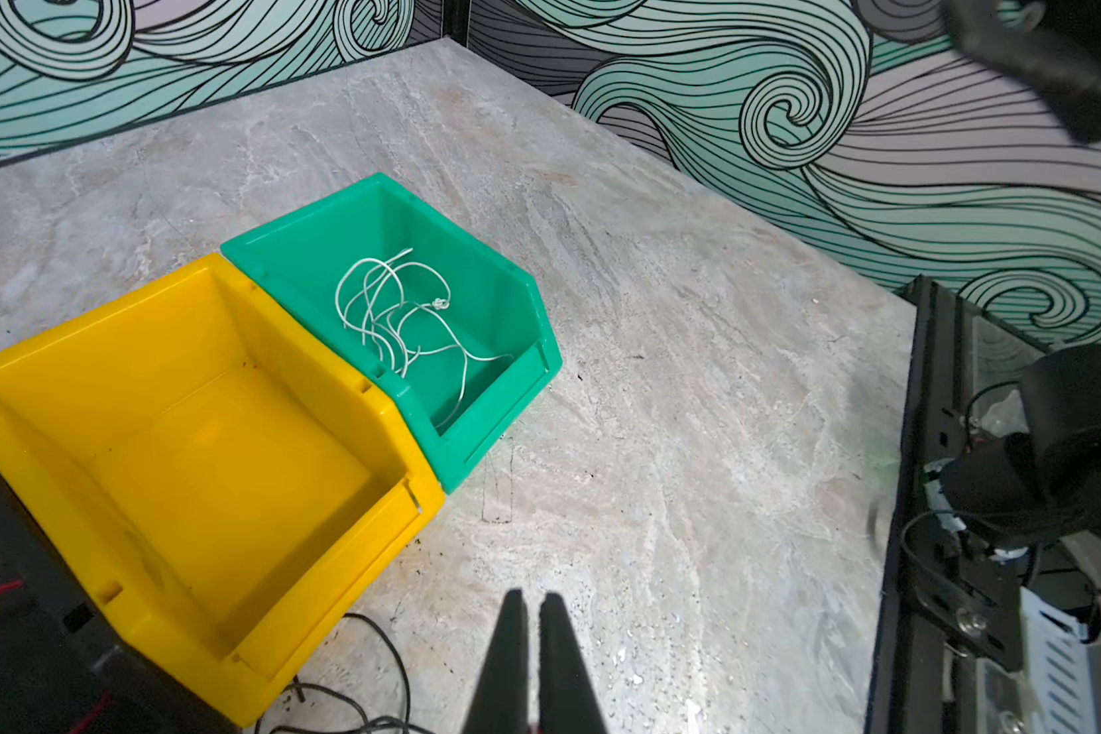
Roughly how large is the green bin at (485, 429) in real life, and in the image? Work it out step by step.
Actual size ≈ 18.3 cm
Edge pixels: (317, 201), (518, 415)
Apparent size = sqrt((518 - 317)^2 + (415 - 201)^2) = 294 px
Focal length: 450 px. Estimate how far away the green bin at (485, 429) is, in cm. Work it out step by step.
Distance from the camera = focal length * actual size / apparent size = 450 * 18.3 / 294 = 28.0 cm
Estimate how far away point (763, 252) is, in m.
0.504
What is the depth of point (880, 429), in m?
0.384
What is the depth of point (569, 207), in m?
0.485
